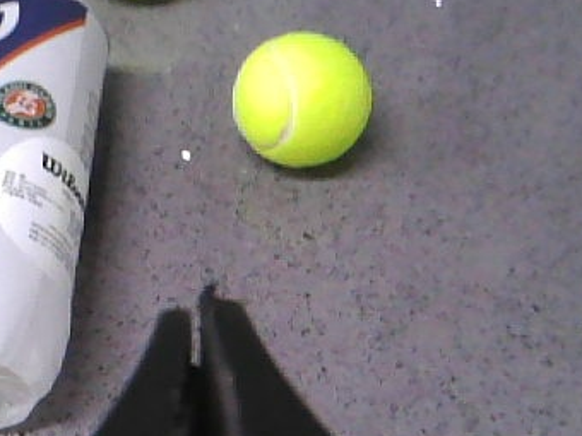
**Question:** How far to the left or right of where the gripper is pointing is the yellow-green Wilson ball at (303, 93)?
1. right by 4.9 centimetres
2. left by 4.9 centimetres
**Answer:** 1. right by 4.9 centimetres

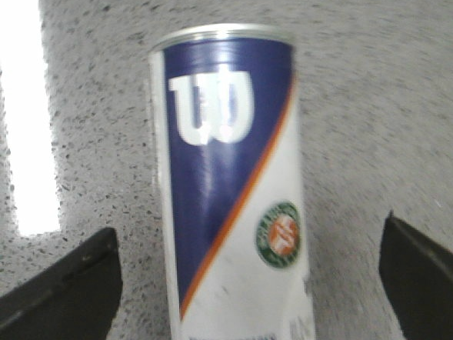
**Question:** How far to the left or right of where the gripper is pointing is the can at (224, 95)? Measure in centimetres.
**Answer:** Left by 1.1 centimetres

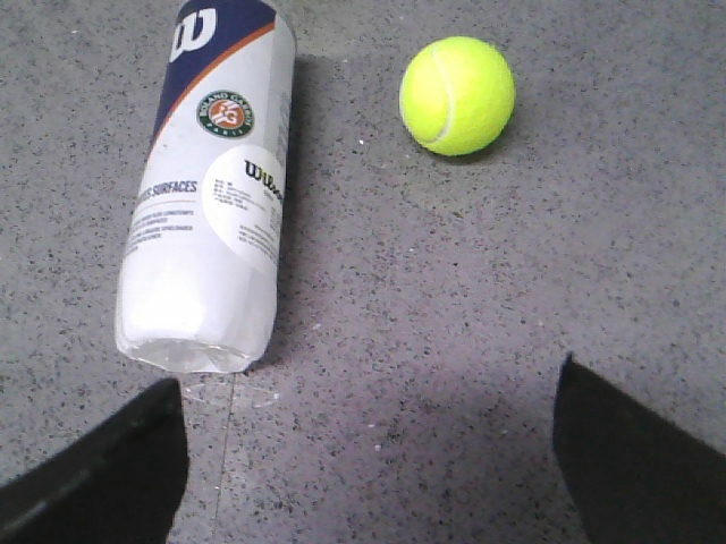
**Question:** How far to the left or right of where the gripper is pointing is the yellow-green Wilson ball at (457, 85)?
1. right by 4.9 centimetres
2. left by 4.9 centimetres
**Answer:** 1. right by 4.9 centimetres

